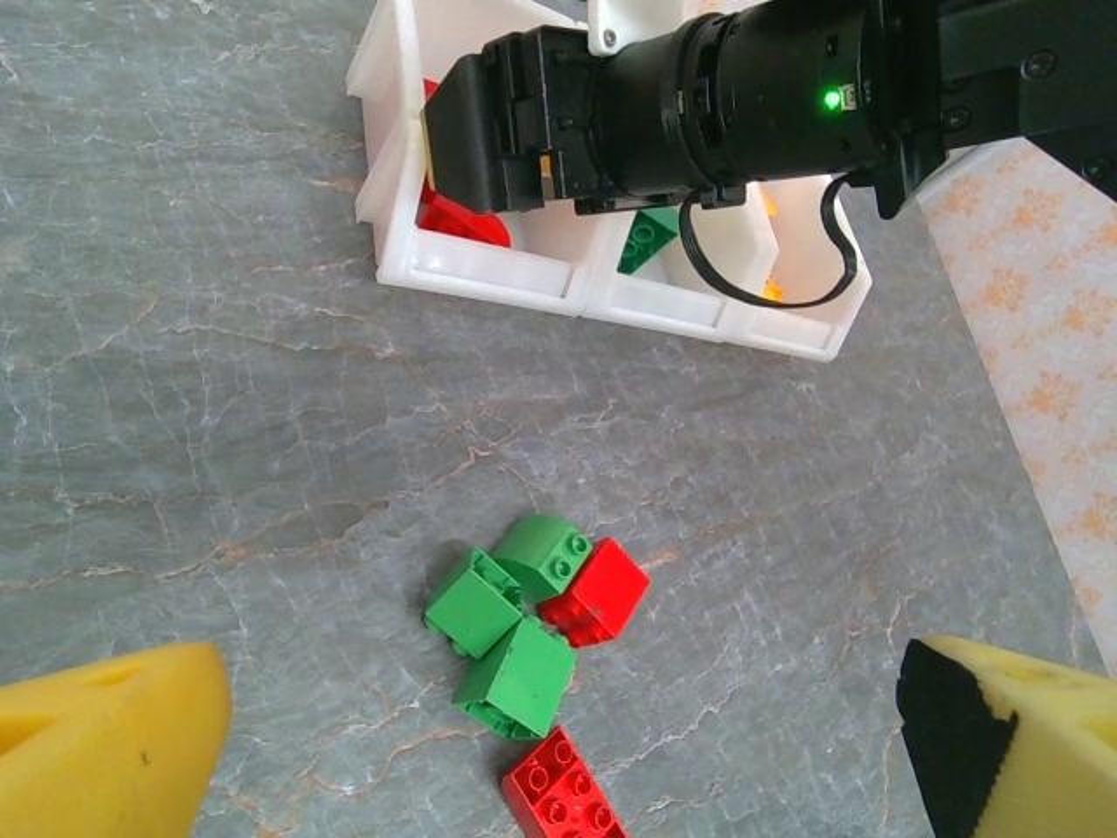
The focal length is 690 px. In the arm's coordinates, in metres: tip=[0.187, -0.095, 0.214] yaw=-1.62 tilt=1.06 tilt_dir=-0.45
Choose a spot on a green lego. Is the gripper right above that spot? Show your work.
Green lego: at (513, 688)
Spot straight below the gripper: (239, 739)
Offset right in the picture ≈ 0.097 m
Offset up in the picture ≈ 0.021 m
Picture right, in the arm's axes = (cos(yaw), sin(yaw)) = (cos(-1.62), sin(-1.62)) = (-0.049, -0.999)
Picture up, in the arm's axes = (-sin(yaw), cos(yaw)) = (0.999, -0.049)
Move = offset right × picture right + offset up × picture up = 0.097 × (-0.049, -0.999) + 0.021 × (0.999, -0.049) = (0.016, -0.098) m
New position = tip + move = (0.187, -0.095) + (0.016, -0.098) = (0.203, -0.193) m
Distance to move = √(0.016² + (-0.098)²) = 0.099 m
Lined up (within 0.02 m)? 0.099 ≥ 0.02, so no
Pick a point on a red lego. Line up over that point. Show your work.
Red lego: at (590, 611)
Spot straight below the gripper: (239, 739)
Offset right in the picture ≈ 0.135 m
Offset up in the picture ≈ 0.056 m
Picture right, in the arm's axes = (cos(yaw), sin(yaw)) = (cos(-1.62), sin(-1.62)) = (-0.049, -0.999)
Picture up, in the arm's axes = (-sin(yaw), cos(yaw)) = (0.999, -0.049)
Move = offset right × picture right + offset up × picture up = 0.135 × (-0.049, -0.999) + 0.056 × (0.999, -0.049) = (0.049, -0.138) m
New position = tip + move = (0.187, -0.095) + (0.049, -0.138) = (0.236, -0.233) m
Distance to move = √(0.049² + (-0.138)²) = 0.146 m
Lined up already (within 0.02 m)? 0.146 ≥ 0.02, so no
